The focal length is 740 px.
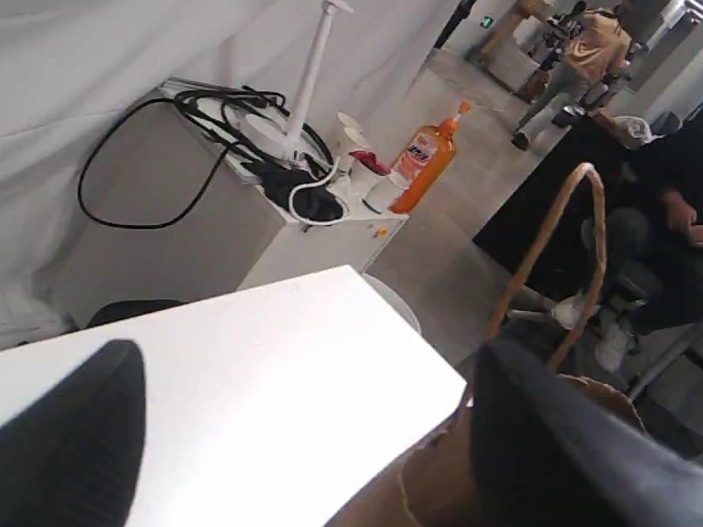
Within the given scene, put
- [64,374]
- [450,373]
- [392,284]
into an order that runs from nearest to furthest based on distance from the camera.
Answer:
[64,374], [450,373], [392,284]

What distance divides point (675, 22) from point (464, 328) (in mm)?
4070

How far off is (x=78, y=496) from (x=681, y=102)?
255.90 inches

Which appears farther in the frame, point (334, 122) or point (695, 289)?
point (695, 289)

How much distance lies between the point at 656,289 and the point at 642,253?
15.4cm

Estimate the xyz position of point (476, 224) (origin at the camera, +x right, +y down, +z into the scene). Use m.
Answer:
(0.716, -0.226, 4.335)

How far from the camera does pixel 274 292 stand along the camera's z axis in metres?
0.80

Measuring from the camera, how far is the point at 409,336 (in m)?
0.92

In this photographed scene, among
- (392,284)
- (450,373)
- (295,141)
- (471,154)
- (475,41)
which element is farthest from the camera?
(475,41)

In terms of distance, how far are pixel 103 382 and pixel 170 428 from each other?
0.48 m

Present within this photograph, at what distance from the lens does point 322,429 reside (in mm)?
666

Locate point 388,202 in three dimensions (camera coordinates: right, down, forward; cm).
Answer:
(8.3, -13.7, 166.3)

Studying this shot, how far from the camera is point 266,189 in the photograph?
136.7 centimetres

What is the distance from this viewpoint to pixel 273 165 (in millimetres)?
1422

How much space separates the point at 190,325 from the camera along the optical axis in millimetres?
662

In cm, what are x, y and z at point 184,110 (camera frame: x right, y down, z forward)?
(-32.3, -29.6, 141.0)

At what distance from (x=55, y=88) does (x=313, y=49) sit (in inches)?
20.17

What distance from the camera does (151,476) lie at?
511 mm

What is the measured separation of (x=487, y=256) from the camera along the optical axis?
3.99 metres

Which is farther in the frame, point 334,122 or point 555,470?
point 334,122

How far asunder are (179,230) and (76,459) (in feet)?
4.60

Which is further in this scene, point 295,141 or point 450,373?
point 295,141

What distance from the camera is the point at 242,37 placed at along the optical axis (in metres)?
1.52
